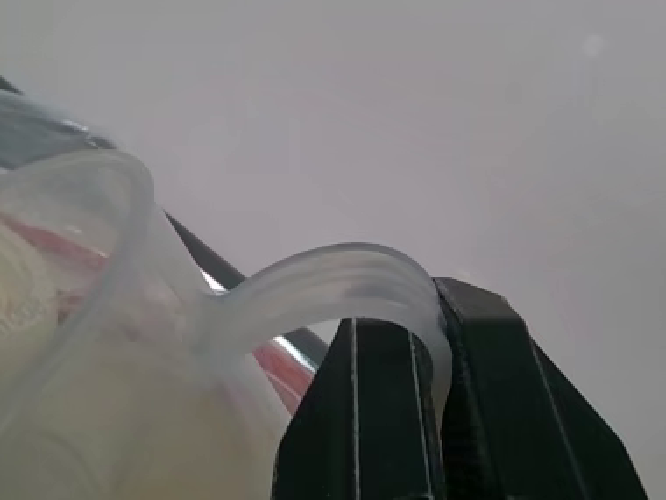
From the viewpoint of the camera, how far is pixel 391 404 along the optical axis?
0.07m

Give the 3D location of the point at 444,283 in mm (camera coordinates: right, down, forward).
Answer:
(14, 4, 89)

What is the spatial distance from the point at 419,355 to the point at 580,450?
0.02 m

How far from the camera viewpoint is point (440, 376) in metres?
0.08

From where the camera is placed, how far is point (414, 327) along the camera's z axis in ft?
0.26

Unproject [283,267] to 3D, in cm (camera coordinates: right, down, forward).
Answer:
(-0.7, 0.2, 9.6)

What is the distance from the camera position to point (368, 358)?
74 millimetres

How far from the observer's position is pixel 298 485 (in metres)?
0.07

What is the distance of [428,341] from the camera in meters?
0.08

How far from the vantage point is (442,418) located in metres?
0.08

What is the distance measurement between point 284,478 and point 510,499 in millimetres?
21

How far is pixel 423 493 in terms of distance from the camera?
0.06 meters

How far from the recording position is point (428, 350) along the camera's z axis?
0.08 metres

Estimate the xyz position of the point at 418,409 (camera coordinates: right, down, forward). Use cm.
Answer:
(0.8, 1.6, 6.8)
